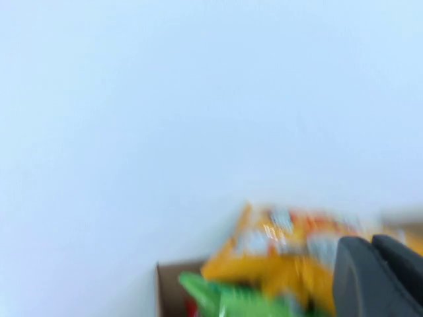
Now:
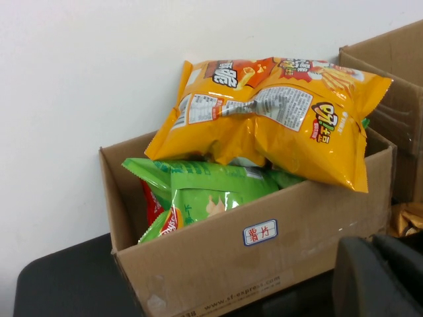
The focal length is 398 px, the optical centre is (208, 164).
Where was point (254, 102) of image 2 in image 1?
[305, 245]
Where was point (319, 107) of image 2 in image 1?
hidden
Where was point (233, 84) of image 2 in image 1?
[287, 227]
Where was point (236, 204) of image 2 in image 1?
out of view
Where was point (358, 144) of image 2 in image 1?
hidden
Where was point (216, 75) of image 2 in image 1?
[273, 216]
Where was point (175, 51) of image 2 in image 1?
[240, 193]
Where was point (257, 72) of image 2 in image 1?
[310, 220]
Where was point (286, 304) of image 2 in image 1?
out of view
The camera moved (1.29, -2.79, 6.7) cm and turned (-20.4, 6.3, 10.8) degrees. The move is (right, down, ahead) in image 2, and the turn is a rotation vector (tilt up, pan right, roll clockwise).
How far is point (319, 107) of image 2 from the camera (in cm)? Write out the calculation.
Match in image 1: hidden, so can't triangulate
Estimated depth ≈ 35.9 cm
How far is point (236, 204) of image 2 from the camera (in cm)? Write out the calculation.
Match in image 1: out of view, so can't triangulate
Estimated depth ≈ 40.8 cm
